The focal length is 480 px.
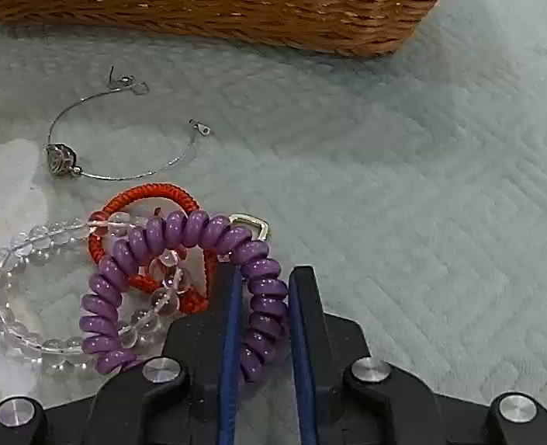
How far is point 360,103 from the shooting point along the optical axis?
19.0 cm

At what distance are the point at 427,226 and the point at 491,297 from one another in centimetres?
3.3

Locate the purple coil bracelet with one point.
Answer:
[181,237]

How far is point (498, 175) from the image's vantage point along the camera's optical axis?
0.168 m

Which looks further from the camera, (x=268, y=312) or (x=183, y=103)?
(x=183, y=103)

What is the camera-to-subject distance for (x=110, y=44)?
0.690 feet

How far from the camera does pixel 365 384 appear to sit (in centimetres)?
7.9

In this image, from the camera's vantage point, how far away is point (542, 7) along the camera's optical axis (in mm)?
265

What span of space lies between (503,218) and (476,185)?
1.7 centimetres

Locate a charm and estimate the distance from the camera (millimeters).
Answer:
(62, 160), 158 millimeters

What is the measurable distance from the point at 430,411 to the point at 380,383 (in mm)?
11

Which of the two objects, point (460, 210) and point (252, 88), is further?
point (252, 88)

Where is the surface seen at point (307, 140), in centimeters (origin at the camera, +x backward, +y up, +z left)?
(-17.6, 3.0, -1.3)

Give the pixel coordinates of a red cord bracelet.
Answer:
(150, 194)

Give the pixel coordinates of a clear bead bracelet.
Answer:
[11,299]

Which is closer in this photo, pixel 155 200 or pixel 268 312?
pixel 268 312

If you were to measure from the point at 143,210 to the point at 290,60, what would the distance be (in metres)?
0.101

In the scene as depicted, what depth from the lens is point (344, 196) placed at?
0.161 m

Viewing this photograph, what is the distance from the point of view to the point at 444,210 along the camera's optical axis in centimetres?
15.7

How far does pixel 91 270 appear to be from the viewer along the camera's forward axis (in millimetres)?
140

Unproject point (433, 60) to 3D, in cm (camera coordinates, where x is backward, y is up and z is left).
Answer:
(-21.4, 7.7, -7.9)
